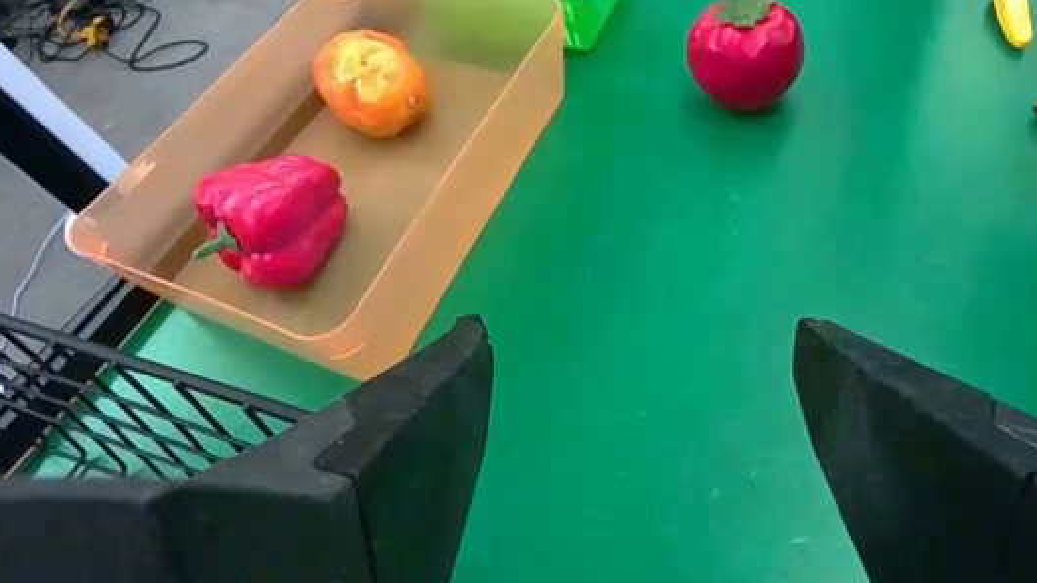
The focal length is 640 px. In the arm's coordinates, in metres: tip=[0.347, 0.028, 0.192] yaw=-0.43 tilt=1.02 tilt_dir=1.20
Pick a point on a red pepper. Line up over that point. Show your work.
Red pepper: pixel (267, 218)
Going straight down, the gripper lands at: (662, 574)
Error right in the picture ≈ -0.192 m
Error up in the picture ≈ 0.158 m
Picture right, in the arm's axes = (cos(yaw), sin(yaw)) = (cos(-0.43), sin(-0.43)) = (0.909, -0.417)
Picture up, in the arm's axes = (-sin(yaw), cos(yaw)) = (0.417, 0.909)
Move = error right × picture right + error up × picture up = -0.192 × (0.909, -0.417) + 0.158 × (0.417, 0.909) = (-0.109, 0.224) m
New position = tip + move = (0.347, 0.028) + (-0.109, 0.224) = (0.238, 0.252) m
Length of the move = √((-0.109)² + 0.224²) = 0.249 m
Lined up before the move (within 0.02 m)? 0.249 ≥ 0.02, so no
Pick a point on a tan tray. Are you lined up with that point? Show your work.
Tan tray: pixel (463, 196)
Going straight down, the gripper lands at: (662, 574)
Error right in the picture ≈ -0.093 m
Error up in the picture ≈ 0.173 m
Picture right, in the arm's axes = (cos(yaw), sin(yaw)) = (cos(-0.43), sin(-0.43)) = (0.909, -0.417)
Picture up, in the arm's axes = (-sin(yaw), cos(yaw)) = (0.417, 0.909)
Move = error right × picture right + error up × picture up = -0.093 × (0.909, -0.417) + 0.173 × (0.417, 0.909) = (-0.012, 0.196) m
New position = tip + move = (0.347, 0.028) + (-0.012, 0.196) = (0.335, 0.224) m
Length of the move = √((-0.012)² + 0.196²) = 0.196 m
Lined up (within 0.02 m)? 0.196 ≥ 0.02, so no
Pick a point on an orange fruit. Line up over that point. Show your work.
Orange fruit: pixel (372, 82)
Going straight down, the gripper lands at: (662, 574)
Error right in the picture ≈ -0.159 m
Error up in the picture ≈ 0.266 m
Picture right, in the arm's axes = (cos(yaw), sin(yaw)) = (cos(-0.43), sin(-0.43)) = (0.909, -0.417)
Picture up, in the arm's axes = (-sin(yaw), cos(yaw)) = (0.417, 0.909)
Move = error right × picture right + error up × picture up = -0.159 × (0.909, -0.417) + 0.266 × (0.417, 0.909) = (-0.034, 0.308) m
New position = tip + move = (0.347, 0.028) + (-0.034, 0.308) = (0.313, 0.336) m
Length of the move = √((-0.034)² + 0.308²) = 0.310 m
Lined up before the move (within 0.02 m)? 0.310 ≥ 0.02, so no
